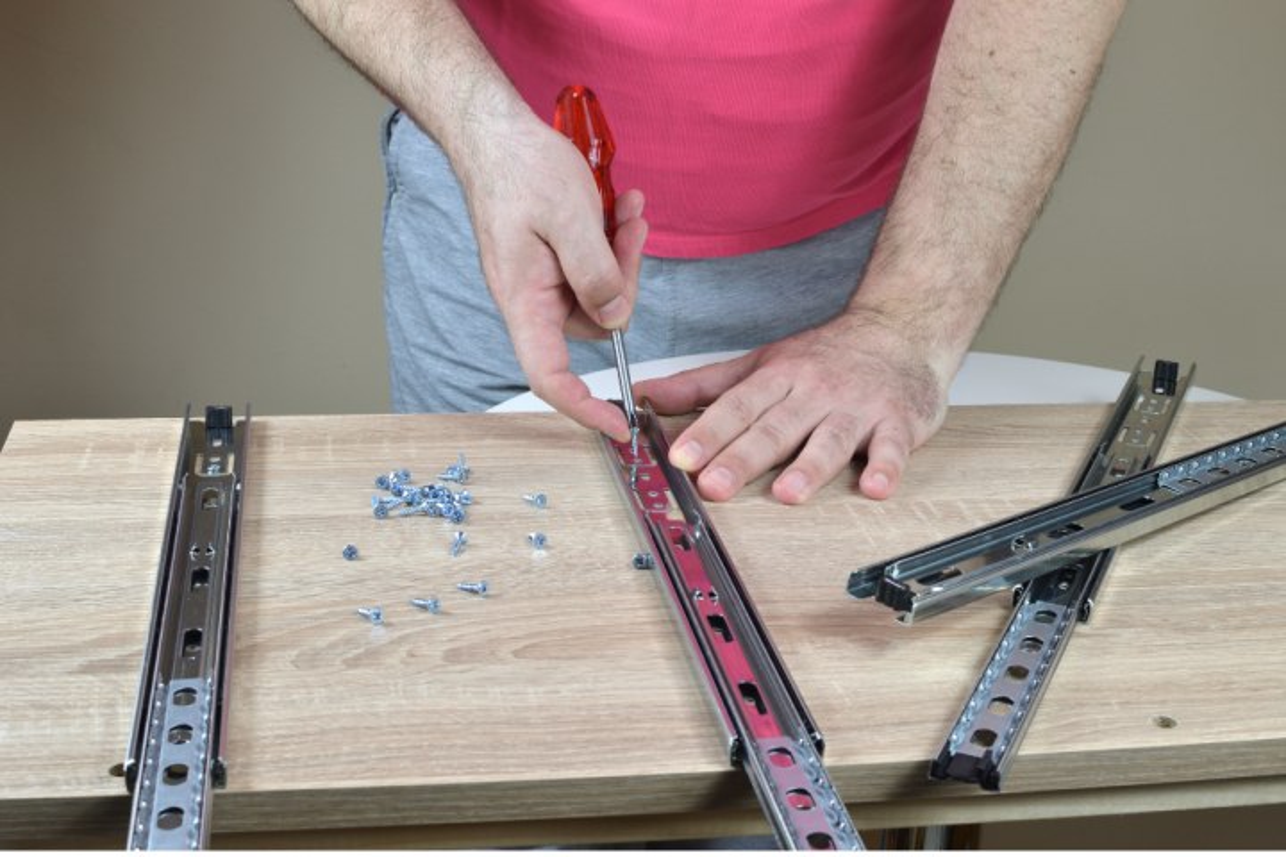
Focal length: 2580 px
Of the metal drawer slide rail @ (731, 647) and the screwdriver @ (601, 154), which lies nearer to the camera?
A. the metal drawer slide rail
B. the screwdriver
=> A. the metal drawer slide rail
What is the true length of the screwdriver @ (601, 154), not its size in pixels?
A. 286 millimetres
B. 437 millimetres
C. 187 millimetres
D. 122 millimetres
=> C. 187 millimetres
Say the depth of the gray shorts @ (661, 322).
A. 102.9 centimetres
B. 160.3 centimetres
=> B. 160.3 centimetres
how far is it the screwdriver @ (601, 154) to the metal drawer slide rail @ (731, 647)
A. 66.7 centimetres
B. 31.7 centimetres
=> B. 31.7 centimetres
